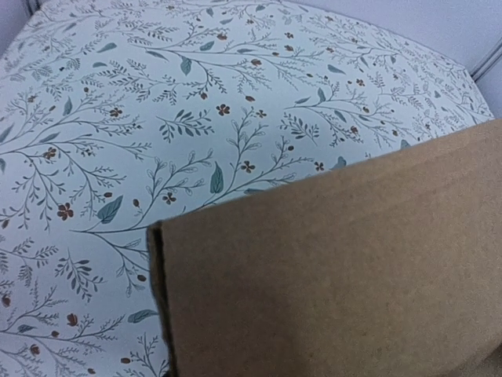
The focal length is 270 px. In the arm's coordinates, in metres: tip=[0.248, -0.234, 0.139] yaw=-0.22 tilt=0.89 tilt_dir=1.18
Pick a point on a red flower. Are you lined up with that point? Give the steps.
Red flower: pixel (65, 212)
Where the gripper would land, going straight down: (215, 310)
Gap right in the image ≈ -0.155 m
Gap up in the image ≈ 0.076 m
Image right, in the arm's axes = (cos(yaw), sin(yaw)) = (cos(-0.22), sin(-0.22)) = (0.976, -0.218)
Image up, in the arm's axes = (-sin(yaw), cos(yaw)) = (0.218, 0.976)
Move = gap right × image right + gap up × image up = -0.155 × (0.976, -0.218) + 0.076 × (0.218, 0.976) = (-0.135, 0.108) m
Target = tip + move = (0.248, -0.234) + (-0.135, 0.108) = (0.113, -0.126) m
Length of the move = √((-0.135)² + 0.108²) = 0.173 m
Lined up (within 0.02 m)? 0.173 ≥ 0.02, so no
